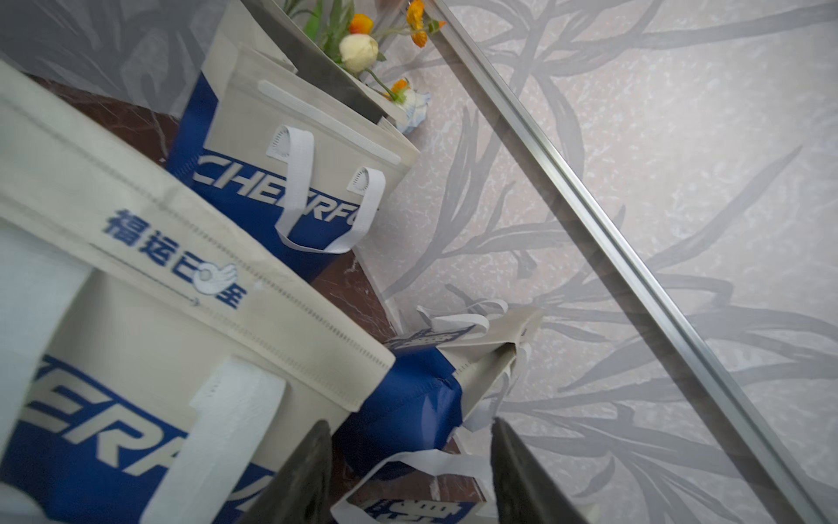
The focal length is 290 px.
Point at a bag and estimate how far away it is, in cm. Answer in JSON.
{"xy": [292, 164], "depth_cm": 26.0}
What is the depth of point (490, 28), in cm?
49.9
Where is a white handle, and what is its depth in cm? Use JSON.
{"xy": [237, 401], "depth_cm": 13.0}
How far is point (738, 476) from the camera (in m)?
0.391
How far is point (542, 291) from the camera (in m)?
0.494
